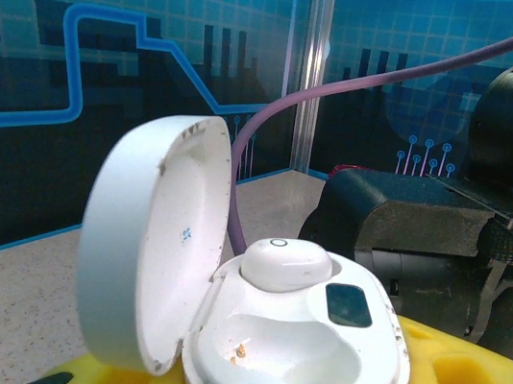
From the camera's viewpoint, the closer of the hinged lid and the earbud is the hinged lid.
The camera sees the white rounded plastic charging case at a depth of 7 centimetres.
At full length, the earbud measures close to 2 centimetres.
